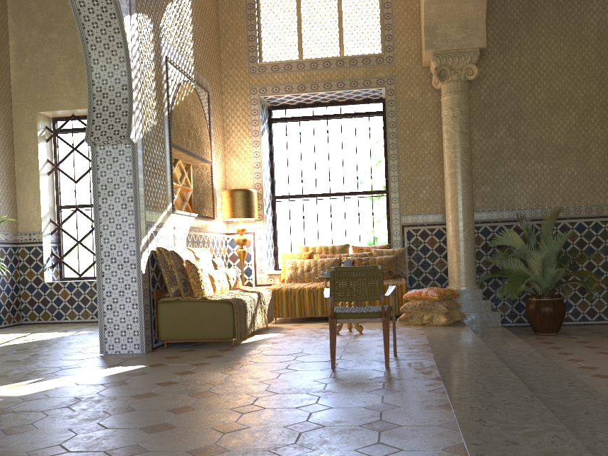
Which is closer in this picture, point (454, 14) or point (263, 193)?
point (454, 14)

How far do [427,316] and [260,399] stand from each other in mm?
5914

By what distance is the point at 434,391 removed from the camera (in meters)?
5.88

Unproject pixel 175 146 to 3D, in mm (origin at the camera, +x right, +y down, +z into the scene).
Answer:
(-2231, -1419, 11120)

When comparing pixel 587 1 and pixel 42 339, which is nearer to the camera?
pixel 42 339

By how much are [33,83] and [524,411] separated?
13.8 m

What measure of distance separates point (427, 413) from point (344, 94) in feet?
33.9

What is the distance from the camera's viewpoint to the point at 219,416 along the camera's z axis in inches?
210

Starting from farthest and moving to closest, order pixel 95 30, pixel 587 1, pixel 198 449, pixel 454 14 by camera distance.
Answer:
1. pixel 587 1
2. pixel 454 14
3. pixel 95 30
4. pixel 198 449

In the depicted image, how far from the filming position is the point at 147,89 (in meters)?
10.1

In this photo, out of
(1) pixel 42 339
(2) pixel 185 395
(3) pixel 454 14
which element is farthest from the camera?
(3) pixel 454 14

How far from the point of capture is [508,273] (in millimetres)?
11321

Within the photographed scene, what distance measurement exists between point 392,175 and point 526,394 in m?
8.58

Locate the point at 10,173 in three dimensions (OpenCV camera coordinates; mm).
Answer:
(-6827, -1263, 14916)

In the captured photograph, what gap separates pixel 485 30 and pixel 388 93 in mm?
2394

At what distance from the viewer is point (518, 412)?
5.01 metres

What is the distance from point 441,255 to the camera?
44.5 ft

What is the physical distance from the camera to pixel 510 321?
43.6ft

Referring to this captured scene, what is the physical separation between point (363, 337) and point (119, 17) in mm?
5994

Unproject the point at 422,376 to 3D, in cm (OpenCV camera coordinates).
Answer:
(128, 160, 665)

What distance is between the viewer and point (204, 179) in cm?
1306

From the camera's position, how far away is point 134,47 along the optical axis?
31.5ft

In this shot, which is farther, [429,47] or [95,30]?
[429,47]
